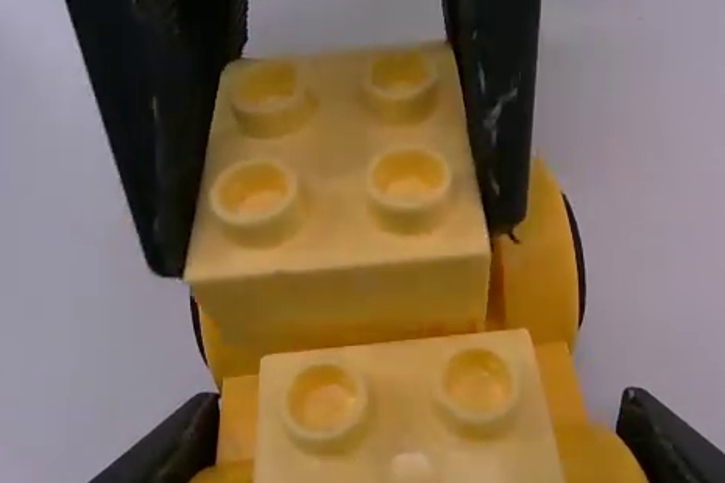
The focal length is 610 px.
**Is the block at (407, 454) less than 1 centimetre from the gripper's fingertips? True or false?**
false

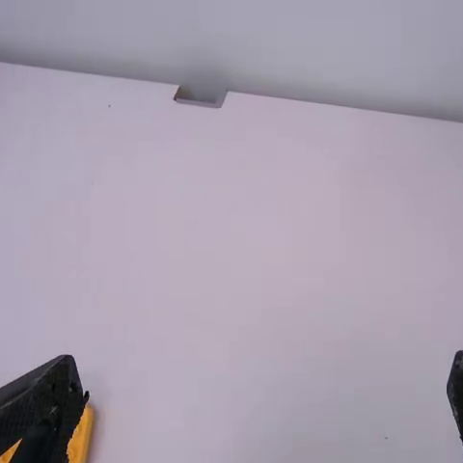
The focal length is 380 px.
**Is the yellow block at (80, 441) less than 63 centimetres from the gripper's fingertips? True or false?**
true

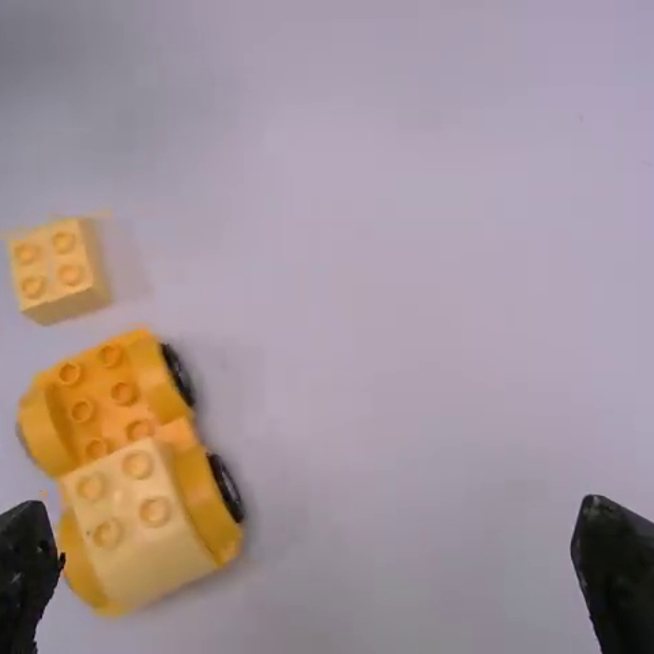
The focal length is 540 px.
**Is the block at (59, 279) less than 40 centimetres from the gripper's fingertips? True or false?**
true

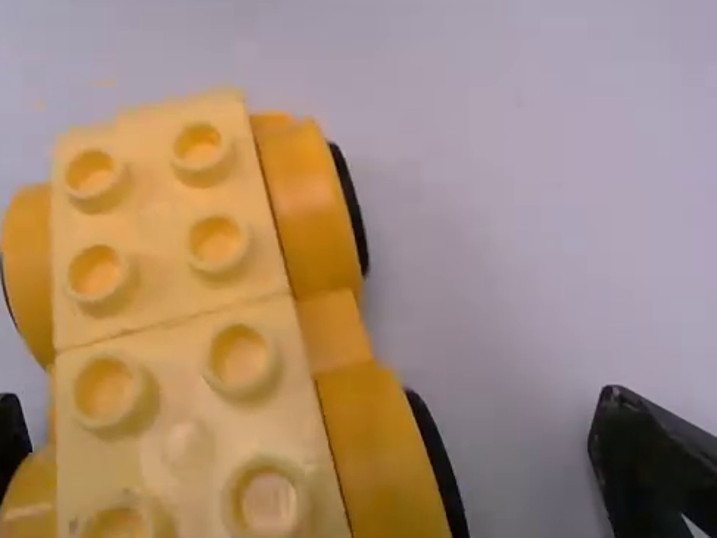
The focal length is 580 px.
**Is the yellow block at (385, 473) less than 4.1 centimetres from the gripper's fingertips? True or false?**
true

